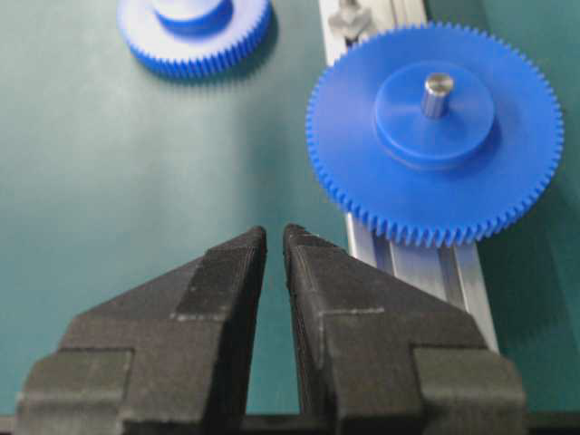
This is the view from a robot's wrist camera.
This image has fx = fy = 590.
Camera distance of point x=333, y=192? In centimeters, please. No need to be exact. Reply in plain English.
Point x=333, y=192 has a depth from the camera of 27 cm.
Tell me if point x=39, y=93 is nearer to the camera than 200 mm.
no
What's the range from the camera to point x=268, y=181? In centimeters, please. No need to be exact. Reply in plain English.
From the lens, point x=268, y=181 is about 33 cm away.
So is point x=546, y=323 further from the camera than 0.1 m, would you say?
yes
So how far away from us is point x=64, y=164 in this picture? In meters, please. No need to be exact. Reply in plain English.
From where the picture was taken, point x=64, y=164 is about 0.35 m away.
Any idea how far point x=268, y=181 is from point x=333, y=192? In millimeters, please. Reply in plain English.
The real-world distance between point x=268, y=181 and point x=333, y=192 is approximately 69 mm.
